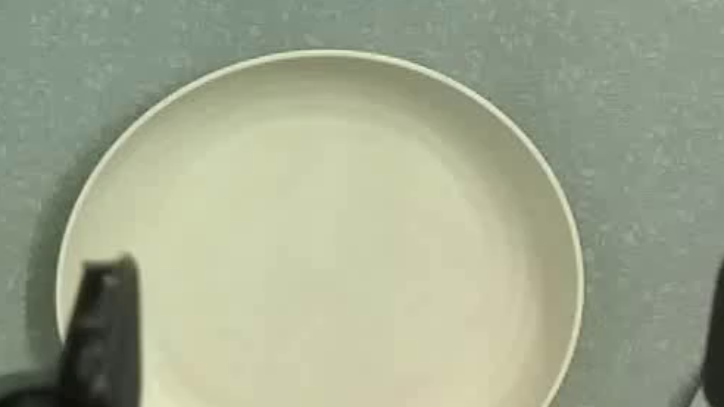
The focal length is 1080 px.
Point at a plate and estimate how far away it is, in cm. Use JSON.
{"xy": [355, 250], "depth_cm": 54.4}
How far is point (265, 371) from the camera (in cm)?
56.3
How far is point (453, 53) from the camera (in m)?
0.517
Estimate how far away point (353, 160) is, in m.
0.530
